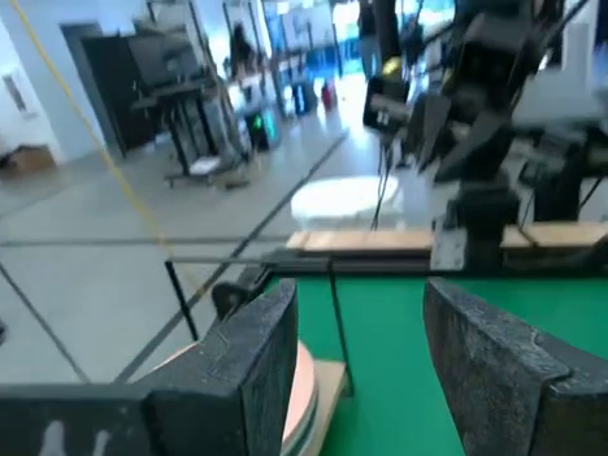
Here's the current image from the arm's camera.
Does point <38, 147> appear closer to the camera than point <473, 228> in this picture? no
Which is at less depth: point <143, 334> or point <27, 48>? point <143, 334>
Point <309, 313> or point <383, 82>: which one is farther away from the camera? point <309, 313>
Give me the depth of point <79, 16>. approximately 540 cm
